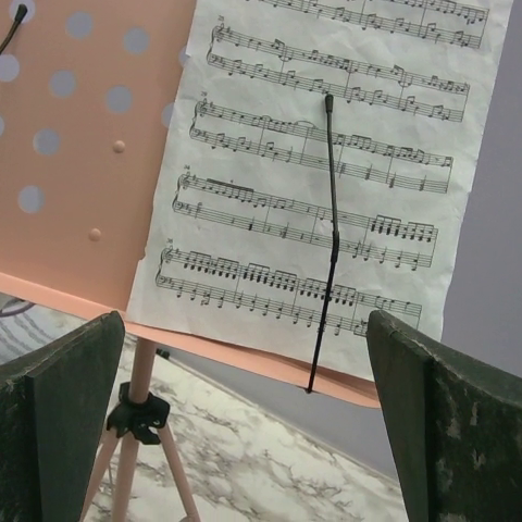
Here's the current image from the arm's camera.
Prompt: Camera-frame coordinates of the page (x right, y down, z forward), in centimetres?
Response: [-1.9, 0.3, 29.8]

